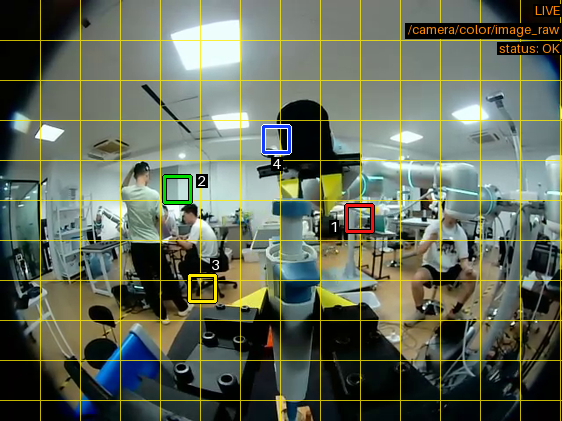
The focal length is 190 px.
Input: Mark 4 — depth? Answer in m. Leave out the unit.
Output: 3.74
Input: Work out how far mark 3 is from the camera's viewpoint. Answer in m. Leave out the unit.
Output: 2.32
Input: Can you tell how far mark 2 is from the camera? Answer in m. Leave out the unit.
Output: 4.82
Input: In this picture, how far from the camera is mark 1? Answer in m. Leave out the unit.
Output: 4.73
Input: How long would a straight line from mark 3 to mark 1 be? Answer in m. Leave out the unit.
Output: 4.05
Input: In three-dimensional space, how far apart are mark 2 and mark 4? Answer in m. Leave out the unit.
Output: 3.34
